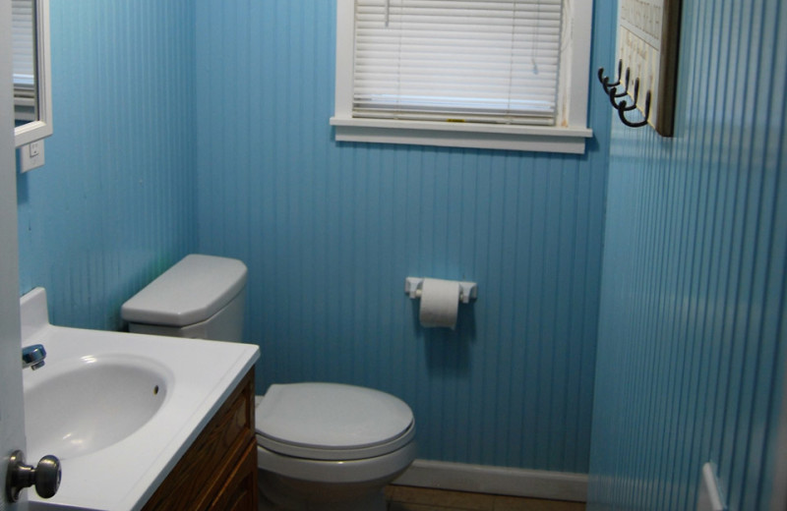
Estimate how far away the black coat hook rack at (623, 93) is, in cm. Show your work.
Endpoints: (601, 67), (638, 128)
Actual size ~ 12.9 cm
Size in pixels = sqrt((638 - 601)**2 + (128 - 67)**2) = 71 px
Focal length ~ 960 px
Distance from the camera = focal length * actual size / size in pixels = 960 * 12.9 / 71 = 174.4 cm
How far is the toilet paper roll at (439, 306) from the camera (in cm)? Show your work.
Endpoints: (438, 278), (438, 327)
Actual size ~ 14.5 cm
Size in pixels = 327 - 278 = 49 px
Distance from the camera = focal length * actual size / size in pixels = 960 * 14.5 / 49 = 284.1 cm
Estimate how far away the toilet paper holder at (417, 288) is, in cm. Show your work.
Endpoints: (404, 286), (477, 293)
Actual size ~ 22.3 cm
Size in pixels = sqrt((477 - 404)**2 + (293 - 286)**2) = 73 px
Distance from the camera = focal length * actual size / size in pixels = 960 * 22.3 / 73 = 293.3 cm
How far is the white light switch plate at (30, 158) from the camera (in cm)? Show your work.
Endpoints: (44, 140), (19, 172)
Actual size ~ 7.9 cm
Size in pixels = sqrt((44 - 19)**2 + (172 - 140)**2) = 41 px
Distance from the camera = focal length * actual size / size in pixels = 960 * 7.9 / 41 = 185.0 cm
